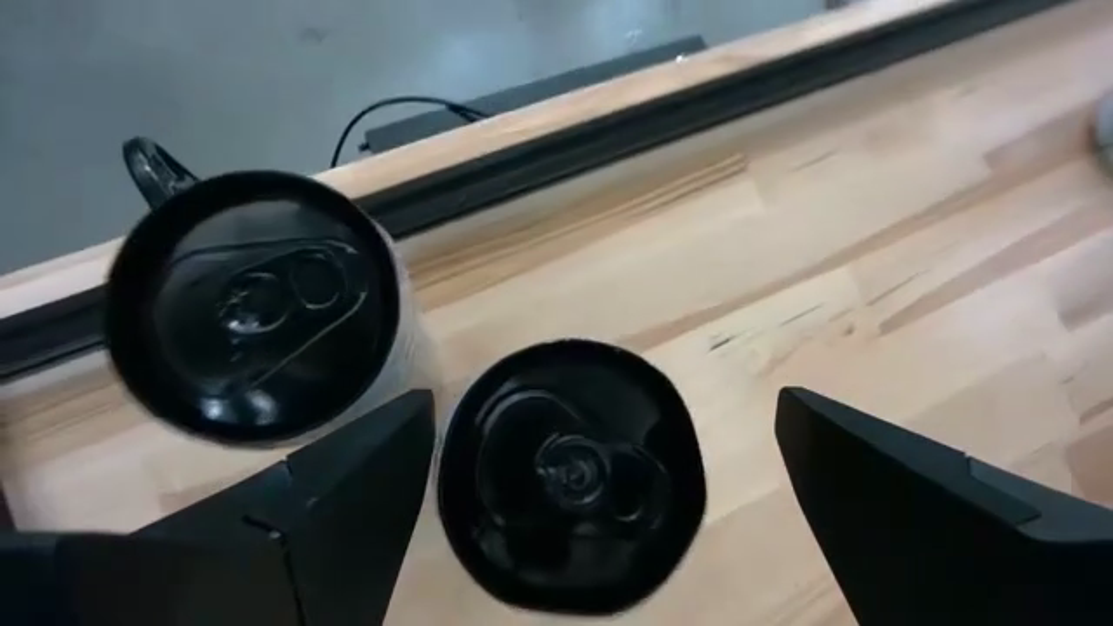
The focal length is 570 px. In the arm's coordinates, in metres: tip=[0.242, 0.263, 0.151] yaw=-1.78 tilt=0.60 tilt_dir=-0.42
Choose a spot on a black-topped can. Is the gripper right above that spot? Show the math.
Black-topped can: at (569, 466)
Spot straight below the gripper: (607, 417)
Error right in the picture ≈ -0.007 m
Error up in the picture ≈ -0.010 m
Picture right, in the arm's axes = (cos(yaw), sin(yaw)) = (cos(-1.78), sin(-1.78)) = (-0.208, -0.978)
Picture up, in the arm's axes = (-sin(yaw), cos(yaw)) = (0.978, -0.208)
Move = error right × picture right + error up × picture up = -0.007 × (-0.208, -0.978) + (-0.010) × (0.978, -0.208) = (-0.008, 0.009) m
New position = tip + move = (0.242, 0.263) + (-0.008, 0.009) = (0.234, 0.272) m
Length of the move = √((-0.008)² + 0.009²) = 0.012 m
Lined up (within 0.02 m)? 0.012 < 0.02, so yes
